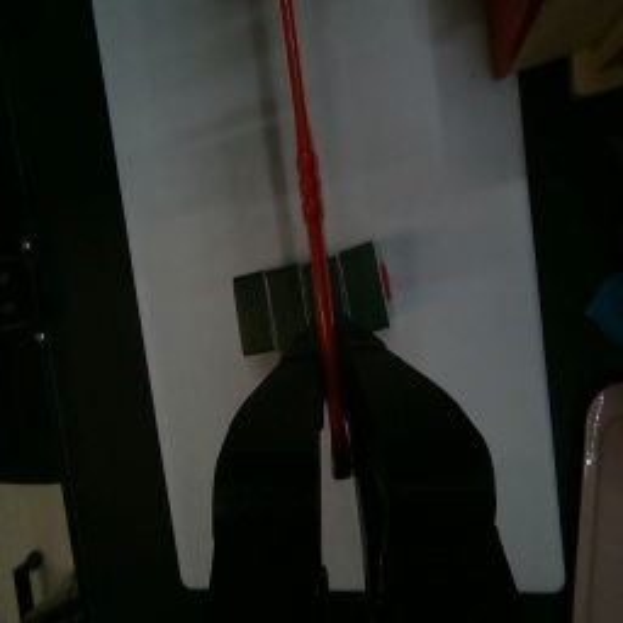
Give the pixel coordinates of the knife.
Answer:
(298,122)

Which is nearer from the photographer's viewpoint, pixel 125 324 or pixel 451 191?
pixel 451 191

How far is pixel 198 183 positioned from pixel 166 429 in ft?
0.47

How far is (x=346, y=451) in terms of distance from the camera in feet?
0.36

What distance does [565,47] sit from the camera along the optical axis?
19.0 centimetres

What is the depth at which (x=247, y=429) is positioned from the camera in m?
0.09

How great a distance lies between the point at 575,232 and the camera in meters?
0.21

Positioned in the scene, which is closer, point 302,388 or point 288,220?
point 302,388

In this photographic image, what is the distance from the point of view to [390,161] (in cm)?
23.0

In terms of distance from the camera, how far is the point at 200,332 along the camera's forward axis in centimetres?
27.8

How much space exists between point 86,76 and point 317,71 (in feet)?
0.58

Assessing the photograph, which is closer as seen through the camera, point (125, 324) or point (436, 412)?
point (436, 412)

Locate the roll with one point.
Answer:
[276,305]

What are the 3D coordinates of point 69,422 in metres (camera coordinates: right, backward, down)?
(-0.209, -0.322, 0.070)

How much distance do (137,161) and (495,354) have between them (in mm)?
263

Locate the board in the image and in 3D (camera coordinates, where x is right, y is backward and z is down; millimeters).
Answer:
(195, 147), at (-82, -263, -86)

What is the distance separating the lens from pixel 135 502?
313 millimetres

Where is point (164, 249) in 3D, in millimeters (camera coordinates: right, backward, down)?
(-110, -278, -35)

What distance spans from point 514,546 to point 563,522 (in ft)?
0.10

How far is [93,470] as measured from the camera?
321 millimetres
